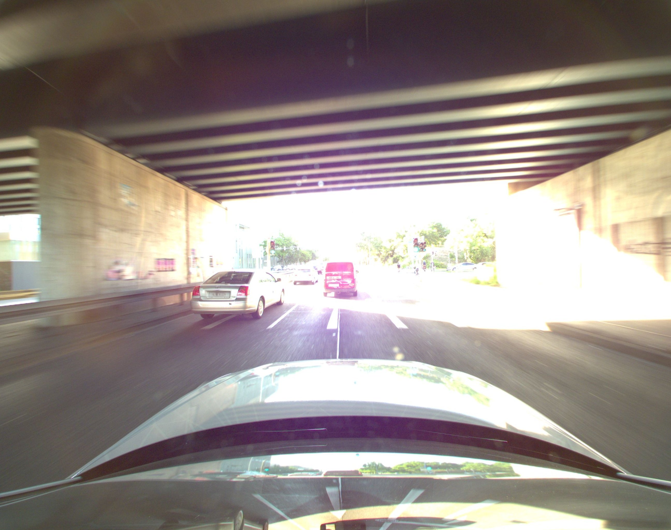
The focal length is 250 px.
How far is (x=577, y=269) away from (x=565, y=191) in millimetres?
2893

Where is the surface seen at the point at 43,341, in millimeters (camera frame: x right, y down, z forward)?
(-5587, 1453, 4732)

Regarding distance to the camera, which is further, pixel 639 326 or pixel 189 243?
pixel 189 243

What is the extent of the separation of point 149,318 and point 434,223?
7981 centimetres

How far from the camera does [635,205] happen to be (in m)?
7.16

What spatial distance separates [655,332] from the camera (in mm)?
4704

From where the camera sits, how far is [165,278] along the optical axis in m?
9.11

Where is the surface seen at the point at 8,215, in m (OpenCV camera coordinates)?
(-21.25, -3.03, 16.09)

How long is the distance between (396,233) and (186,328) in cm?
7602

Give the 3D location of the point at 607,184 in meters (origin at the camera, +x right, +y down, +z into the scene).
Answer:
(8.44, -2.46, 7.93)

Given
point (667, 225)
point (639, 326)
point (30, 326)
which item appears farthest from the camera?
point (667, 225)

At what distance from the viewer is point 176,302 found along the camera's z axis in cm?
965

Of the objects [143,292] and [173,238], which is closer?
[143,292]

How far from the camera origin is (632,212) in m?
7.25

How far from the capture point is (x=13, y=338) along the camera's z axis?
5.02m

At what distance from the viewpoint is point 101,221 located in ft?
22.0

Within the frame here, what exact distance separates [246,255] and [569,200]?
6703 centimetres

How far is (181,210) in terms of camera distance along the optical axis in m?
10.3

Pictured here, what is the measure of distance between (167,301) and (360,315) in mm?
7106

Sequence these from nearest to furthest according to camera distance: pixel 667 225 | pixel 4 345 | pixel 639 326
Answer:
pixel 4 345 → pixel 639 326 → pixel 667 225

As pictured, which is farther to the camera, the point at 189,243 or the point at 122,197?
the point at 189,243

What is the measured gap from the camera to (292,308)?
905 cm

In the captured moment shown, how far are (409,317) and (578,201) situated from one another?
757 centimetres
